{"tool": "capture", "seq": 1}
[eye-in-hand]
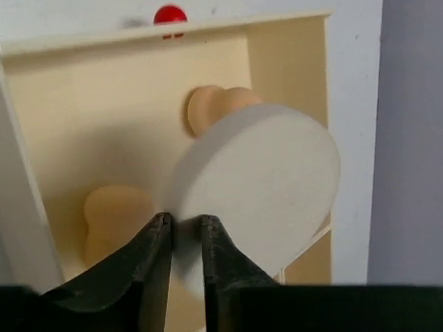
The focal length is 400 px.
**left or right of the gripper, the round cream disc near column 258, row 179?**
Right

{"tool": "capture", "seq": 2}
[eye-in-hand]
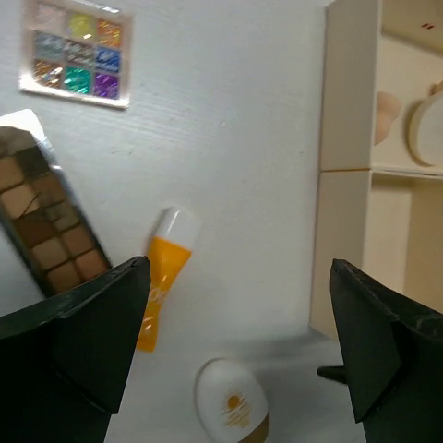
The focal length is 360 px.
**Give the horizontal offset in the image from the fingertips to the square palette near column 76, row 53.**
Left 12.1 cm

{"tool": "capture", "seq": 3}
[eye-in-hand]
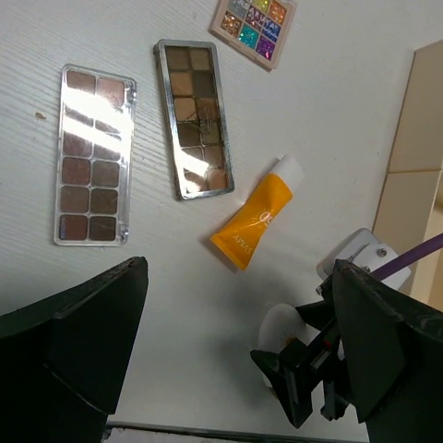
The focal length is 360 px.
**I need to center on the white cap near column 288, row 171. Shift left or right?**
Right

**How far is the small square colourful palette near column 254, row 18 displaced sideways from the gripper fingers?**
Right 0.6 cm

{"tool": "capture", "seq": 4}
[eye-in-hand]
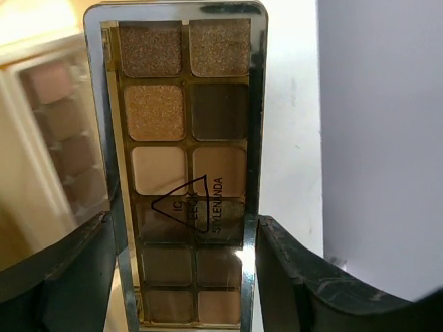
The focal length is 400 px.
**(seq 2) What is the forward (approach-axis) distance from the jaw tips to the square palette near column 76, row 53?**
~17.4 cm

